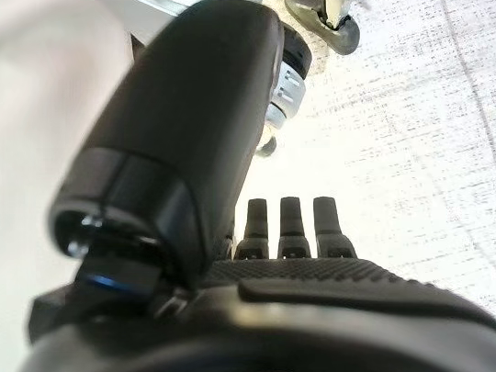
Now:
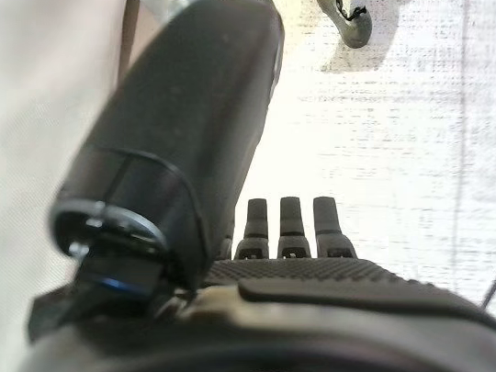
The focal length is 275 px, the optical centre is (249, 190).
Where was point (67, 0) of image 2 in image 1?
[84, 91]
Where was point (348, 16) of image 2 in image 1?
[335, 27]
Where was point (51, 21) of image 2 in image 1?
[75, 115]
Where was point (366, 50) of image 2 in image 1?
[360, 51]
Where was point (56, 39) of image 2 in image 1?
[83, 131]
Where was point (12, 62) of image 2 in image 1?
[48, 167]
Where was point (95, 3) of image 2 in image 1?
[108, 86]
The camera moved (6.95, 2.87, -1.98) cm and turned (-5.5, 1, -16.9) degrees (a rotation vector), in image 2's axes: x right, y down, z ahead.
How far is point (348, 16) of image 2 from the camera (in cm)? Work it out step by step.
In image 1: (335, 27)
Lens distortion: small
Corrected for the turn = (335, 27) rotated by (5.5, -1, 16.9) degrees = (385, 25)
Parallax in x = 385 - 348 = 37 px
Pixels from centre = 385 - 249 = 136 px
Depth = (focal length * move right - pixels from centre * move ahead) / parallax = (275 * 6.95 - 136 * (-1.98)) / 37 = (1911.25 - (-269.28)) / 37 = 2180.53 / 37 = 58.9 cm
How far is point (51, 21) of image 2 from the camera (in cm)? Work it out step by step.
In image 1: (75, 115)
Lens distortion: small
Corrected for the turn = (75, 115) rotated by (5.5, -1, 16.9) degrees = (96, 34)
Parallax in x = 96 - 51 = 45 px
Pixels from centre = 96 - 249 = -153 px
Depth = (focal length * move right - pixels from centre * move ahead) / parallax = (275 * 6.95 - (-153) * (-1.98)) / 45 = (1911.25 - 302.94) / 45 = 1608.31 / 45 = 35.7 cm
